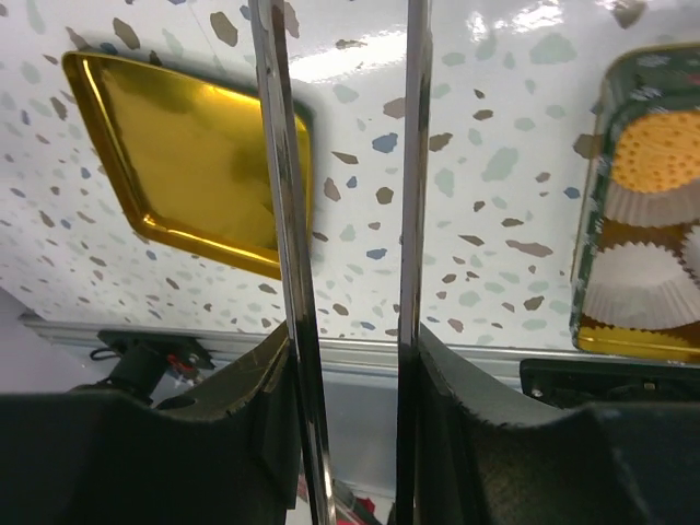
Figure out whether the point at (553, 357) or the orange cookie at (656, 153) is nearer the camera.

The orange cookie at (656, 153)

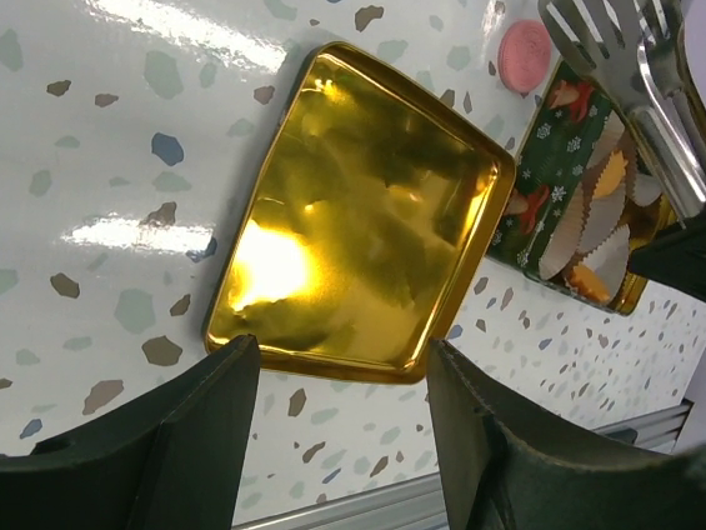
Figure out whether the gold lid at (360, 236) or the point at (464, 506) is nearer the camera.

The point at (464, 506)

